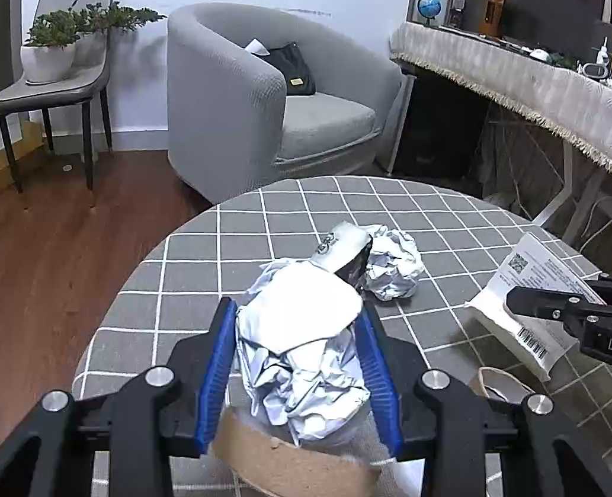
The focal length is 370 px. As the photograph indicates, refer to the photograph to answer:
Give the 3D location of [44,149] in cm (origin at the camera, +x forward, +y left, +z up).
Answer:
(127.1, 116.7, 41.5)

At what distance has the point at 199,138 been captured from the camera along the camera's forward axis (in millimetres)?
988

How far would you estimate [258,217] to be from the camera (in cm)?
31.5

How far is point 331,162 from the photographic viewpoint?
43.28 inches

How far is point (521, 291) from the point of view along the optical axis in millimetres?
200

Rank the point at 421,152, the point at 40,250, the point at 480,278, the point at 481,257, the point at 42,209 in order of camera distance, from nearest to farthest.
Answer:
the point at 480,278 → the point at 481,257 → the point at 40,250 → the point at 42,209 → the point at 421,152

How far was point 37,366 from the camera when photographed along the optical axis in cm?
64.0

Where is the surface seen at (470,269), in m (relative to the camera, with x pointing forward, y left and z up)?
(0.298, -0.144, -0.021)

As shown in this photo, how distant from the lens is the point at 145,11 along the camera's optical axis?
1029mm

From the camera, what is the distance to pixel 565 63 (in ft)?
2.703

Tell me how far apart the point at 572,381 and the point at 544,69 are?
0.950 m

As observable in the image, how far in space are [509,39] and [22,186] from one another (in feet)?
7.402

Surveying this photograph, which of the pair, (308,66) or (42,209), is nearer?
(42,209)

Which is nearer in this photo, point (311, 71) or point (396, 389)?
point (396, 389)

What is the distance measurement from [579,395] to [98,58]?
5.129 ft

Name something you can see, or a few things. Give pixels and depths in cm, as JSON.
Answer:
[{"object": "round table", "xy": [203, 251], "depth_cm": 27.1}]

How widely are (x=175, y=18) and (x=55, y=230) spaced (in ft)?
2.579

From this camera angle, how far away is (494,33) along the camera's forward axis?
1343 millimetres
